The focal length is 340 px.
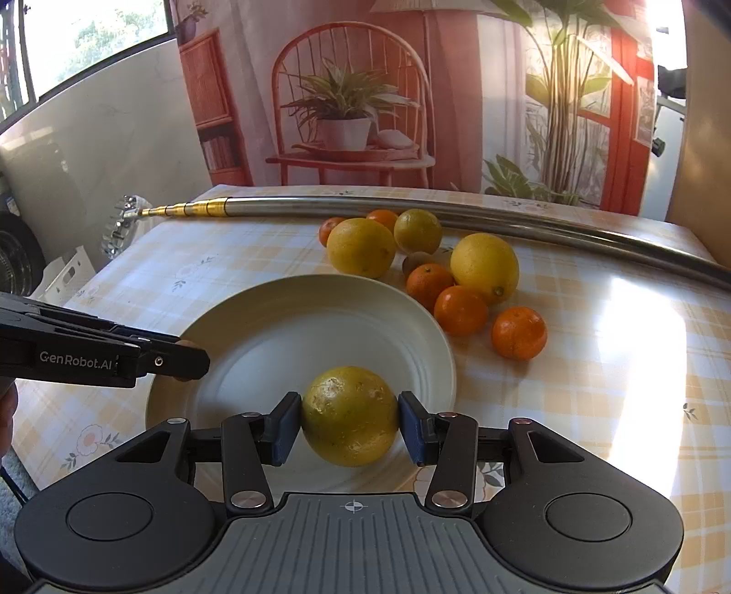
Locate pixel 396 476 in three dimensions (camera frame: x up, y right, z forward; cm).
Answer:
(-6.9, 2.0, 14.0)

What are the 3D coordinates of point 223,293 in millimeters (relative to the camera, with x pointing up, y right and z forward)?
(27, -127, 324)

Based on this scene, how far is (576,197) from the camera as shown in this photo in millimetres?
590

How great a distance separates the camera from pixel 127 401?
0.232 metres

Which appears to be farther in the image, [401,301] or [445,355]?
[401,301]

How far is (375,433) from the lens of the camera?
0.123 meters

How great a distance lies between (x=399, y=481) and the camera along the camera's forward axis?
13.1 centimetres

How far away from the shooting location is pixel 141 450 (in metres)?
0.071

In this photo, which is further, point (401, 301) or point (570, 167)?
point (570, 167)

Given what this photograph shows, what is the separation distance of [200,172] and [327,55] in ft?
2.526

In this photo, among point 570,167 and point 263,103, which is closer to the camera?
point 570,167

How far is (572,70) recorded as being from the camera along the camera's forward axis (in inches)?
16.56

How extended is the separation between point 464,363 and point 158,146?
136.0cm

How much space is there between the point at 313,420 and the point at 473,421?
0.205ft

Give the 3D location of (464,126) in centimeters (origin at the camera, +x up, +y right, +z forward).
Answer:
(41.9, 24.5, 62.6)

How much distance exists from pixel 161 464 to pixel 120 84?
1.441 metres

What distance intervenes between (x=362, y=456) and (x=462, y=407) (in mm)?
99

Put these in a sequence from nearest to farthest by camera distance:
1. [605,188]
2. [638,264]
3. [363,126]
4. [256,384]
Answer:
[256,384], [638,264], [605,188], [363,126]

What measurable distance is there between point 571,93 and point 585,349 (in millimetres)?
587

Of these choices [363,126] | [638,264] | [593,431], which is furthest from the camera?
[363,126]

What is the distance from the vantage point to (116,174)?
1.031 m

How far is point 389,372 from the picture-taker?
8.72 inches

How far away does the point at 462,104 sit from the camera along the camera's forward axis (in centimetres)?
59.3
